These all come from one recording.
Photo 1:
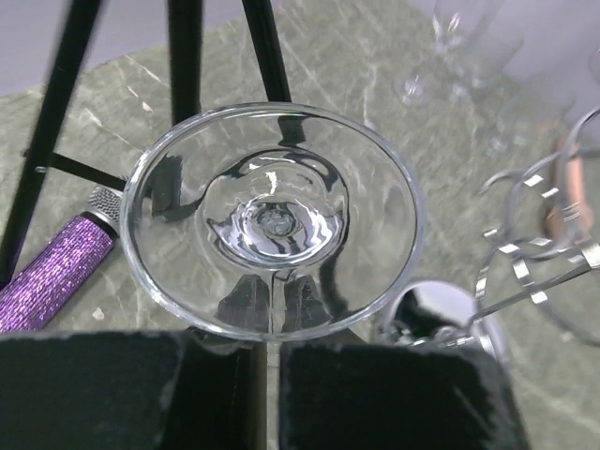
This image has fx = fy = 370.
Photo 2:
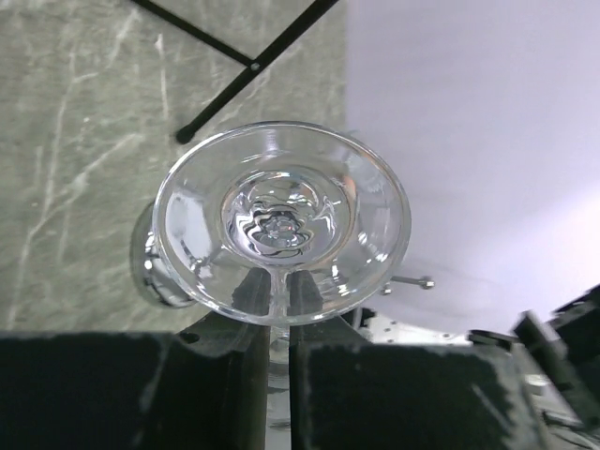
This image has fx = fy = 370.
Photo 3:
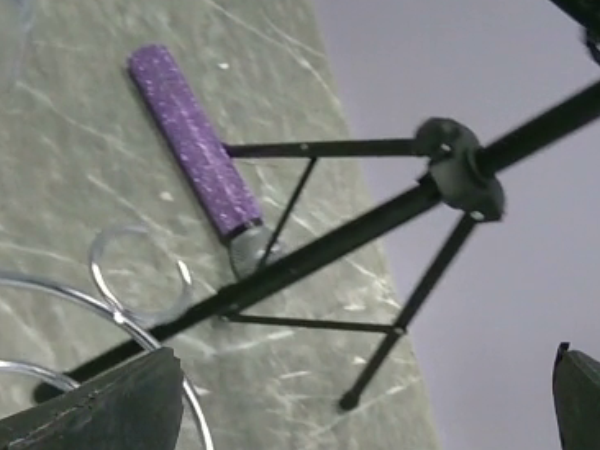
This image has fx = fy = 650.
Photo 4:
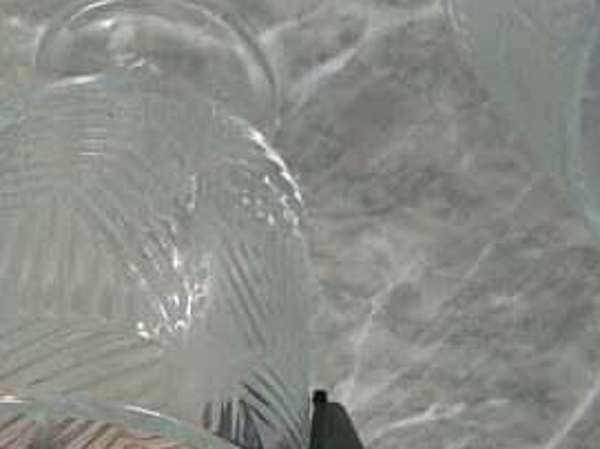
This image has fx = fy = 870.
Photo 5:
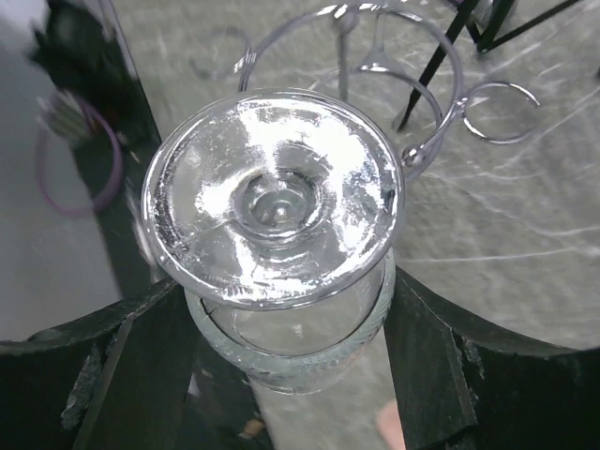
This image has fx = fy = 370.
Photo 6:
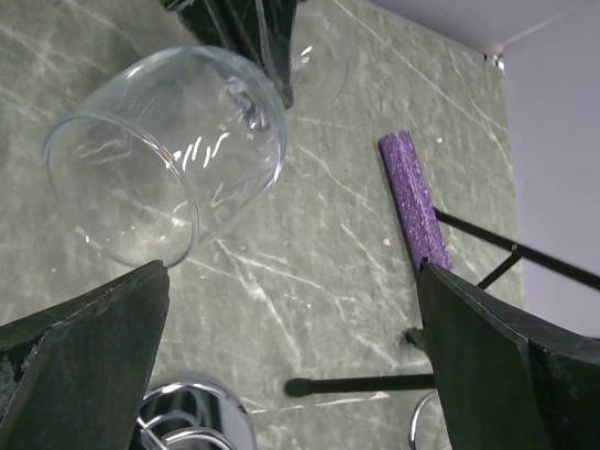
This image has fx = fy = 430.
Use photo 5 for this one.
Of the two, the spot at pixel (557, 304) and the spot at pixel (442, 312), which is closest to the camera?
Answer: the spot at pixel (442, 312)
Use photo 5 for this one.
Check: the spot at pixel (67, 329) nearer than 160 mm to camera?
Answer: yes
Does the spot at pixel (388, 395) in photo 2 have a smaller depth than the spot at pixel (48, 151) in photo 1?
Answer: yes
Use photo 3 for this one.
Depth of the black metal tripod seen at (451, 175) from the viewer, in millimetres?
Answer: about 366 mm
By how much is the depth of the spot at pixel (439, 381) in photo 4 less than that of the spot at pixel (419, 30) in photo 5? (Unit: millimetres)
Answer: 239 mm
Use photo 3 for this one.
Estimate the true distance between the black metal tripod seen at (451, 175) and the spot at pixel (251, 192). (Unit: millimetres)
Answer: about 331 mm
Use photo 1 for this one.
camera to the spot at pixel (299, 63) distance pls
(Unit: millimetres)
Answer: about 553 mm
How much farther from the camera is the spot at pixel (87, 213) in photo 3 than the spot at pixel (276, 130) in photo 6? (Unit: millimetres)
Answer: 347 mm
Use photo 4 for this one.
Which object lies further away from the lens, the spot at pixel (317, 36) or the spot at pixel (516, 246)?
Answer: the spot at pixel (516, 246)
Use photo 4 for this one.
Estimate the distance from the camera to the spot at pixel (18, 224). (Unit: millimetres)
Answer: about 125 mm
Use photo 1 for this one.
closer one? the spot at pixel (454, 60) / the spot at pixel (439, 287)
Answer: the spot at pixel (439, 287)
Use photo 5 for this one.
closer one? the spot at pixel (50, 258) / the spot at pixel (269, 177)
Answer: the spot at pixel (269, 177)
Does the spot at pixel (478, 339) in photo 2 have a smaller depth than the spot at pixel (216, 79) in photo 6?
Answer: no
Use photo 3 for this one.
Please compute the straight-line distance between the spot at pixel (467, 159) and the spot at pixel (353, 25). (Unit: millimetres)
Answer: about 500 mm
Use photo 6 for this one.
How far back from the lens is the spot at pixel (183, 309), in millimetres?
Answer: about 398 mm
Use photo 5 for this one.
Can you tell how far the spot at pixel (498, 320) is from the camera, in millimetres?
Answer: about 422 mm
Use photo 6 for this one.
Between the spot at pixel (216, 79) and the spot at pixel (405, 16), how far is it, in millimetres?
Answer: about 553 mm
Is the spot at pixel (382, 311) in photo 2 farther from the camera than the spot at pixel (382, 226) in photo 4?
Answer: yes
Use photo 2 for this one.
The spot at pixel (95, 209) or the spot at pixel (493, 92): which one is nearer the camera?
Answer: the spot at pixel (95, 209)
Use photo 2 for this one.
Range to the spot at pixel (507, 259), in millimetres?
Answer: about 875 mm
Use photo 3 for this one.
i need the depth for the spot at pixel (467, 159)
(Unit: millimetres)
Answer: about 368 mm
